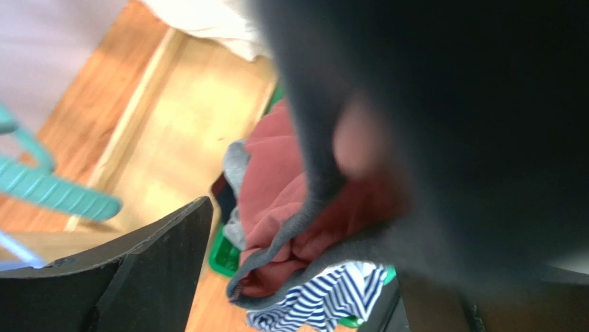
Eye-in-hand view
Operator: Which is closer: pixel (174, 189), pixel (18, 190)?
Robot: pixel (18, 190)
Operator: Find the distance between pixel (344, 305) and pixel (74, 228). Round it.
Robot: 45 centimeters
Operator: the depth at pixel (344, 305)? Round it.
Robot: 38 centimeters
Operator: What distance separates pixel (375, 292) from pixel (1, 174)? Round it.
Robot: 38 centimeters
Operator: Say how far pixel (174, 189) is from pixel (18, 190). Round it.
Robot: 44 centimeters
Operator: Is it more than 7.4 centimeters from the camera to pixel (1, 174)? True or false?
Robot: true
Operator: Is pixel (156, 320) nearer the camera than pixel (375, 292), or is it the reverse?
Robot: pixel (156, 320)
Operator: Let me know the depth of pixel (74, 228). Round it.
Robot: 51 centimeters
